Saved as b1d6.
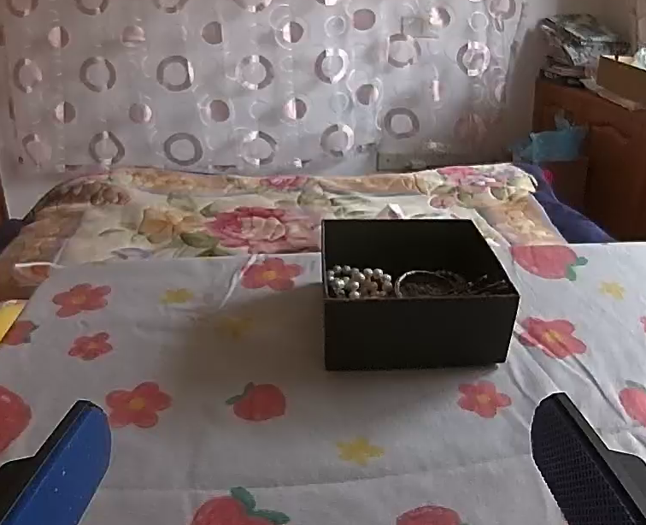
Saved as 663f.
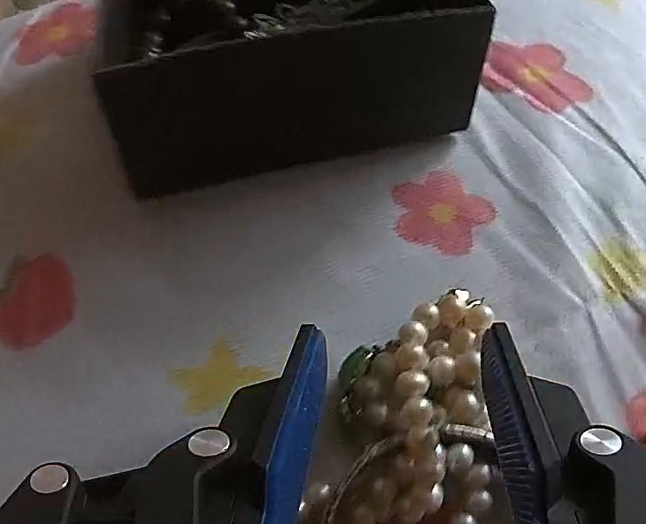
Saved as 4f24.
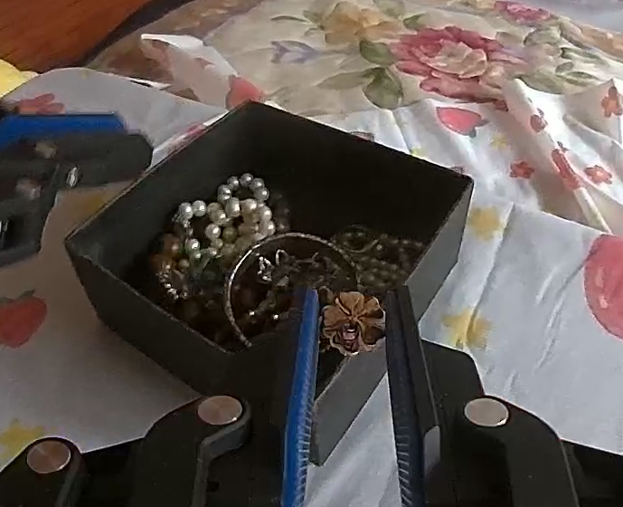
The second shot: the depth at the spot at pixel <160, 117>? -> ~6.1 inches
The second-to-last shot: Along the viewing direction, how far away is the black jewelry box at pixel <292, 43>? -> ~5.7 inches
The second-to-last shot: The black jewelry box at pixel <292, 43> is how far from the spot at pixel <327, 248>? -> ~2.5 inches
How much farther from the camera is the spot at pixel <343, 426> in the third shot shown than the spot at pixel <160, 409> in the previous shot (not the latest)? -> 2.4 inches
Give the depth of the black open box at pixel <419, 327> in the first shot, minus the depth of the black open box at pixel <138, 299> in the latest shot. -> 5.2 inches
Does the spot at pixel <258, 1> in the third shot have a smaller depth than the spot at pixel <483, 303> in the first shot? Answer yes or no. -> No
